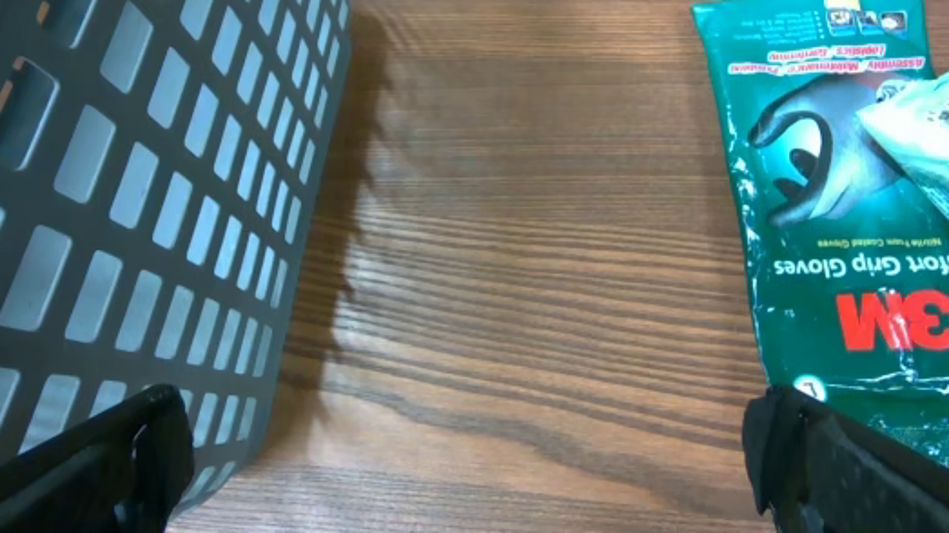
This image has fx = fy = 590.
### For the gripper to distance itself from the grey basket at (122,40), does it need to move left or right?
right

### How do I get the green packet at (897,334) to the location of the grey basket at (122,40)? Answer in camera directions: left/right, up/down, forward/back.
left by 0.324 m, up by 0.116 m, back by 0.123 m

